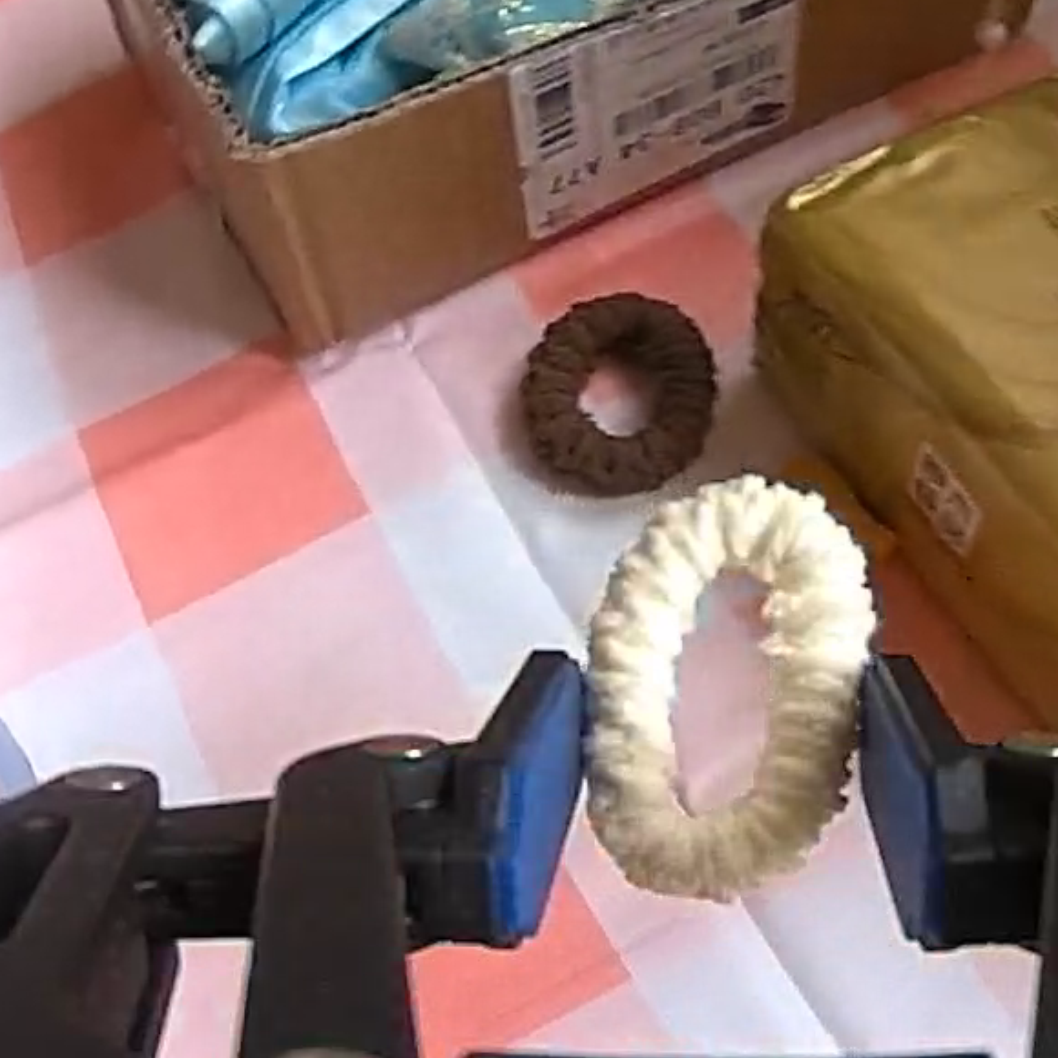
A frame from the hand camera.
The answer for where the cardboard box seen at (411,203) is vertically in the image relative to the cream scrunchie seen at (776,533) is up.
toward the brown scrunchie seen at (644,334), the camera-relative depth direction for the cream scrunchie seen at (776,533): farther
Since the cardboard box seen at (411,203) won't move, the cream scrunchie seen at (776,533) must go to the left in the image to meet it.
Relative to the cardboard box seen at (411,203), the brown scrunchie seen at (644,334) is on the right in the image.
toward the cardboard box seen at (411,203), the camera-relative depth direction for the cream scrunchie seen at (776,533): farther
The cream scrunchie seen at (776,533) is the target; the vertical direction the brown scrunchie seen at (644,334) needs to travel in the image is down.
